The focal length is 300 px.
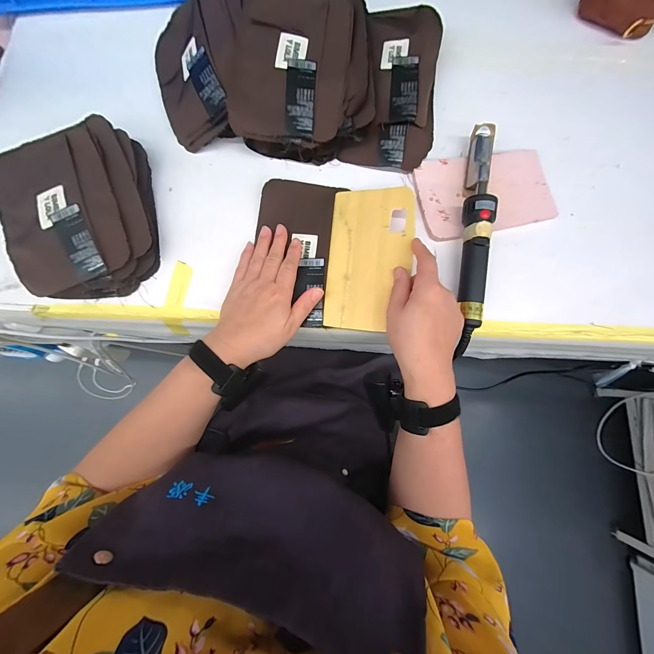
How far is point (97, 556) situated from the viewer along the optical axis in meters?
0.205

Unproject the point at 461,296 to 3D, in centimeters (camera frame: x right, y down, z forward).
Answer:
(16.4, -3.8, 36.8)

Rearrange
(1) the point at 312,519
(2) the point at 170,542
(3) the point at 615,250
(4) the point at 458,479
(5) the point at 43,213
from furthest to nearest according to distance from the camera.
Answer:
(3) the point at 615,250 > (5) the point at 43,213 > (4) the point at 458,479 > (1) the point at 312,519 > (2) the point at 170,542

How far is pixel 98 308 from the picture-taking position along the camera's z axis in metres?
0.379

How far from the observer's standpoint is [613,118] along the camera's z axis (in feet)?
1.468

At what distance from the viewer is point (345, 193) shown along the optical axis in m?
0.408

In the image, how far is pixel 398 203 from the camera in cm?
38.1

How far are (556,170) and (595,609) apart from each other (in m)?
1.535

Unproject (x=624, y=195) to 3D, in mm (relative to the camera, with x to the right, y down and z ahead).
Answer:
(413, -182, 417)

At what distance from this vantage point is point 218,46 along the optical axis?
0.389 metres

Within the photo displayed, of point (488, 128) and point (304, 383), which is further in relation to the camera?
point (304, 383)

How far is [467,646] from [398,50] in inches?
25.27

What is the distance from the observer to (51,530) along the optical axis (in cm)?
22.9

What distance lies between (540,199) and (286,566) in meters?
0.506

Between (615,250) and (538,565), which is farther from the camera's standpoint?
(538,565)

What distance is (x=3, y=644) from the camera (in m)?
0.154

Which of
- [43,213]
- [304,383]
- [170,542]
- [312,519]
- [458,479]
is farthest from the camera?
[304,383]

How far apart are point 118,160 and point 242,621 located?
49.0cm

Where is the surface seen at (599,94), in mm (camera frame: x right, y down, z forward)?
(415, -354, 457)

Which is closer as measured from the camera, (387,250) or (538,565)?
(387,250)

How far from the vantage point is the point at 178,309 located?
0.384 metres

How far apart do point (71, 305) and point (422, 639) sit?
19.16 inches

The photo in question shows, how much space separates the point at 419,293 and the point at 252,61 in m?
0.354
